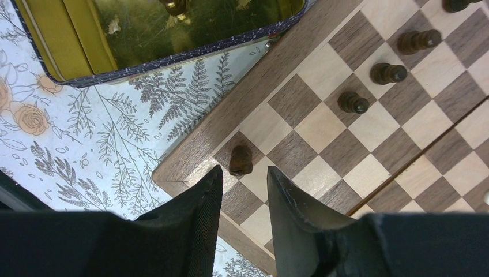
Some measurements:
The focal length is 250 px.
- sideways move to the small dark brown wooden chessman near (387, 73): 9 centimeters right
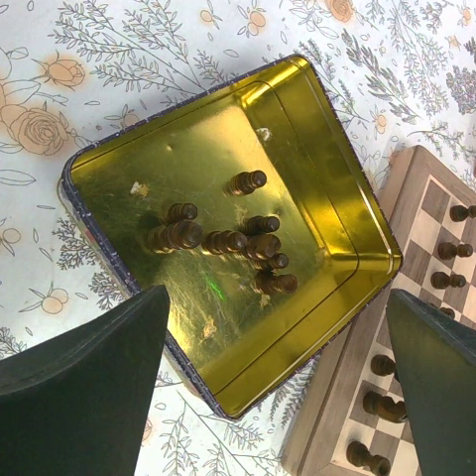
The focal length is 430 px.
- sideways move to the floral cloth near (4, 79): 15 centimeters left
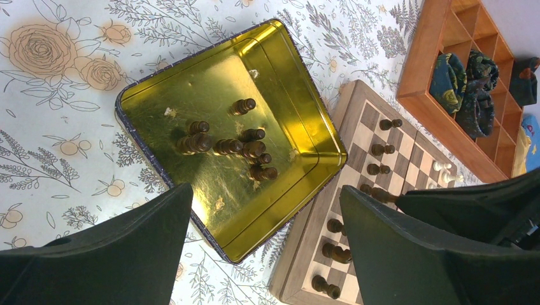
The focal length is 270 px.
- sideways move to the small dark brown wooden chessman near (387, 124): 16 centimeters right
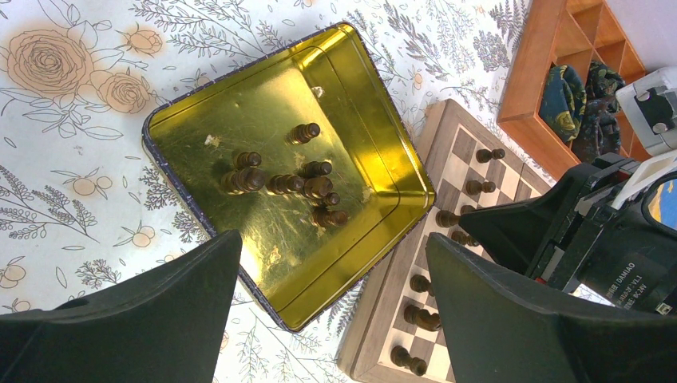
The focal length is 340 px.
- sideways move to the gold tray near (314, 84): 2 centimeters left
